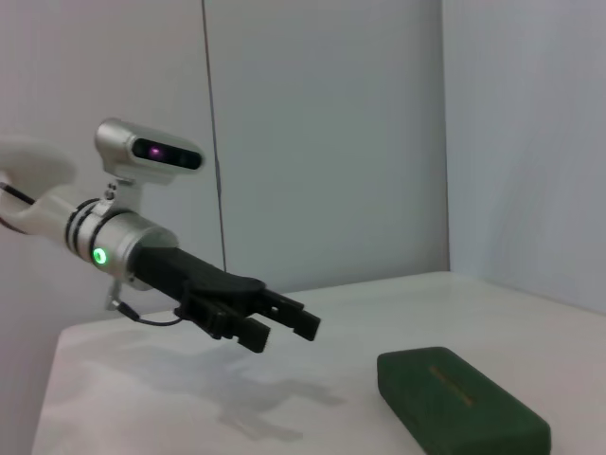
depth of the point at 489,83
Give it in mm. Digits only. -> 778
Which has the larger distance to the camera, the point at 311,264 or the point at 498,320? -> point at 311,264
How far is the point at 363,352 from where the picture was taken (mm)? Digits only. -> 594
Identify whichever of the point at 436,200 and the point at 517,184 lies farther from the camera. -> point at 436,200
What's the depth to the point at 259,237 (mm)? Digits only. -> 852
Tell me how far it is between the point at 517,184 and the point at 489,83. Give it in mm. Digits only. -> 142
